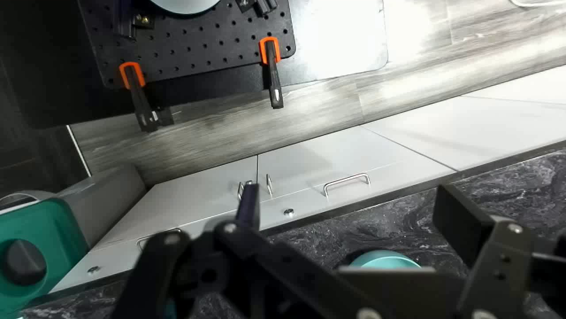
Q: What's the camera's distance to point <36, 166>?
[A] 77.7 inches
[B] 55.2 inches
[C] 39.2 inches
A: [B] 55.2 inches
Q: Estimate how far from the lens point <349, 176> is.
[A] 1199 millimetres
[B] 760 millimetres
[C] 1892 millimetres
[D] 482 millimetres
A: [B] 760 millimetres
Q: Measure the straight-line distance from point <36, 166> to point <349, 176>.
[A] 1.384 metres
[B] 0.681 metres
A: [A] 1.384 metres
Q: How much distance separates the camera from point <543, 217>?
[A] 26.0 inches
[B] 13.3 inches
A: [A] 26.0 inches
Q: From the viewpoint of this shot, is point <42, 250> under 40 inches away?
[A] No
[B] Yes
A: [B] Yes
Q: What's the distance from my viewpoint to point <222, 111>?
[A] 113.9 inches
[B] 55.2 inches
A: [B] 55.2 inches
